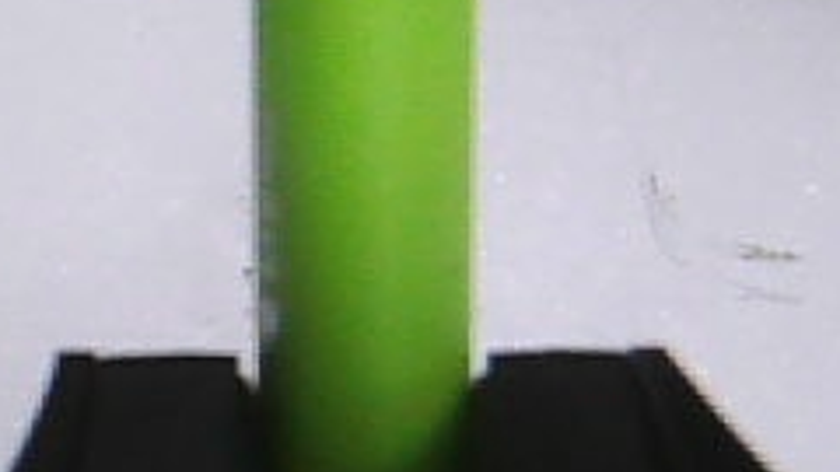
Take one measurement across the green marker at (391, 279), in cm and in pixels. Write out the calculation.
Actual span ≈ 1.3 cm
Edges: (264, 279), (470, 279)
Span in the image = 470 - 264 = 206 px
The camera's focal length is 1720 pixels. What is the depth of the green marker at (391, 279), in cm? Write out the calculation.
Depth = focal length × actual span / span in the image = 1720 × 1.3 / 206 = 10.9 cm
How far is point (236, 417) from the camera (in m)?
0.11
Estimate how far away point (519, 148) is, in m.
0.33
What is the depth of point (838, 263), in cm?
30.4
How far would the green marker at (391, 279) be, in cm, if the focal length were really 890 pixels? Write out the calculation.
Depth = focal length × actual span / span in the image = 890 × 1.3 / 206 = 5.6 cm
